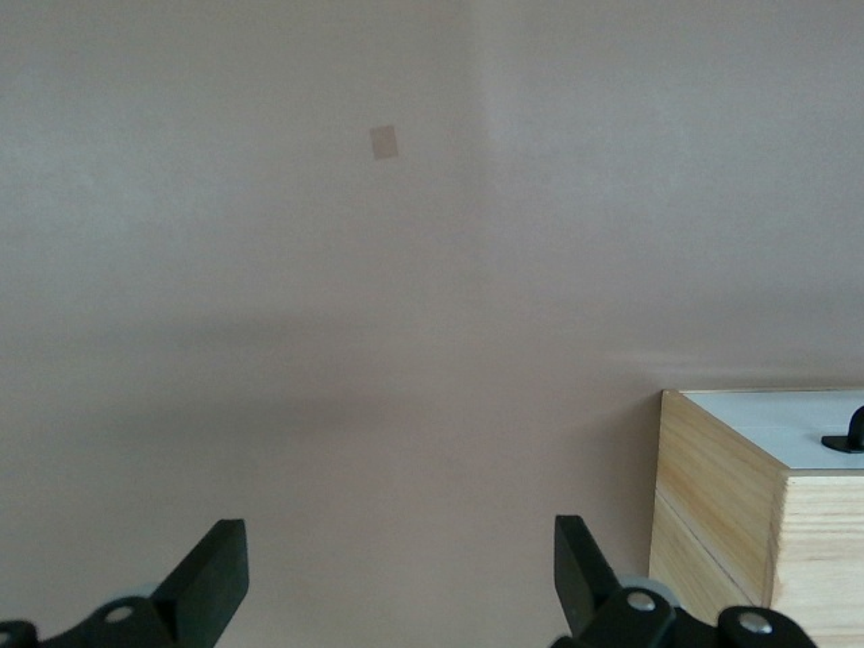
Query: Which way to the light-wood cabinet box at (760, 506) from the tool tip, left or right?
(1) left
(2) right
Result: (2) right
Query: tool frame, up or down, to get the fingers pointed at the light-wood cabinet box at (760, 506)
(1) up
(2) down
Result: (2) down
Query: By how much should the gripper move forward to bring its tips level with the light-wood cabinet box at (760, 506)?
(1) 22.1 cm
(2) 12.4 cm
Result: (1) 22.1 cm
